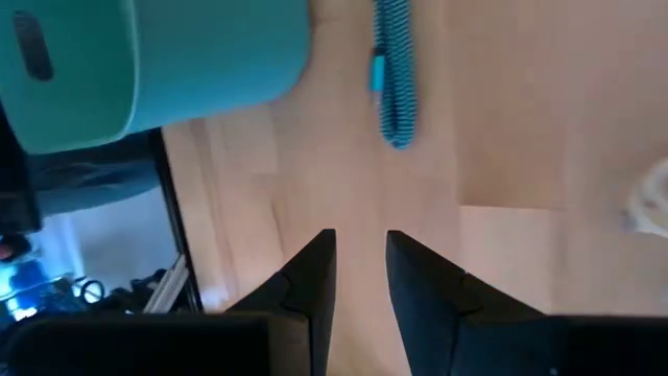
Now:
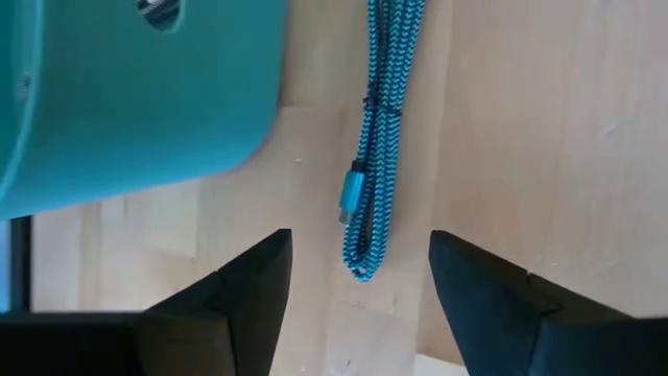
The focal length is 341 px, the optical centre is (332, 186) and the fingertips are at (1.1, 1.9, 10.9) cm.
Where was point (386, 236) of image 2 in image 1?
[413, 106]
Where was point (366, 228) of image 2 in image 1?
[395, 103]
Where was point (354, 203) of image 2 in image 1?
[380, 83]
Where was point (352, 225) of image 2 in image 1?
[383, 104]
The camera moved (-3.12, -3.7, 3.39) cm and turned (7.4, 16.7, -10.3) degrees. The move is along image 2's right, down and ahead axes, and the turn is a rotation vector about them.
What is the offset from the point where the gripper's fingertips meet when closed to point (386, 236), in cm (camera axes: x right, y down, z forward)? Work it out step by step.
In image 1: (413, 106)
Lens distortion: small
Corrected for the turn = (413, 106) rotated by (-7.4, -16.7, 10.3) degrees = (320, 159)
Parallax in y = 159 - 236 = -77 px
Pixels from centre = 159 - 186 = -27 px
Depth = (focal length * move down - pixels from centre * move ahead) / parallax = (341 * (-3.7) - (-27) * 3.39) / (-77) = (-1261.7 - (-91.53)) / (-77) = -1170.17 / (-77) = 15.2 cm
Right of the camera = (x - centre x) * depth / focal length = (386 - 332) * 15.2 / 341 = 2.4 cm
Down from the camera = (y - centre y) * depth / focal length = (236 - 186) * 15.2 / 341 = 2.2 cm
Offset = (right, down, depth) - fingertips = (2.4, 2.2, 15.2) - (1.1, 1.9, 10.9) = (1.3, 0.3, 4.3) cm
Between the fingers? no
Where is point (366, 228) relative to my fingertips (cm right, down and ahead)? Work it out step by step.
In image 1: (395, 103)
Lens distortion: small
Corrected for the turn = (395, 103) rotated by (-7.4, -16.7, 10.3) degrees = (304, 153)
Parallax in y = 153 - 228 = -75 px
Pixels from centre = 153 - 186 = -33 px
Depth = (focal length * move down - pixels from centre * move ahead) / parallax = (341 * (-3.7) - (-33) * 3.39) / (-75) = (-1261.7 - (-111.87)) / (-75) = -1149.83 / (-75) = 15.3 cm
Right of the camera = (x - centre x) * depth / focal length = (366 - 332) * 15.3 / 341 = 1.5 cm
Down from the camera = (y - centre y) * depth / focal length = (228 - 186) * 15.3 / 341 = 1.9 cm
Offset = (right, down, depth) - fingertips = (1.5, 1.9, 15.3) - (1.1, 1.9, 10.9) = (0.4, 0.0, 4.4) cm
Between the fingers? no
